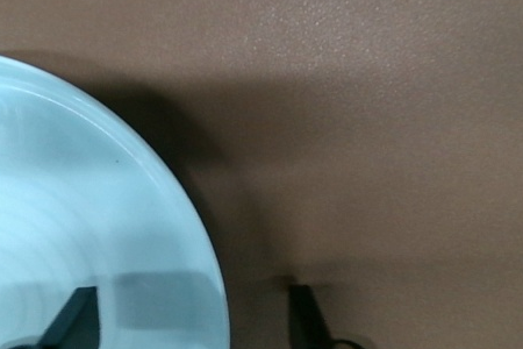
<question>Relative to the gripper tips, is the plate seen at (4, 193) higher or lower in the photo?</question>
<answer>higher</answer>
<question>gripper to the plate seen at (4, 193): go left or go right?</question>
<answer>left</answer>
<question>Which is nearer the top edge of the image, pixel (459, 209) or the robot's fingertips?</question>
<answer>pixel (459, 209)</answer>
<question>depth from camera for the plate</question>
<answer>0.165 m</answer>
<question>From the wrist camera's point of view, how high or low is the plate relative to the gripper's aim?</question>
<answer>up 0.040 m</answer>
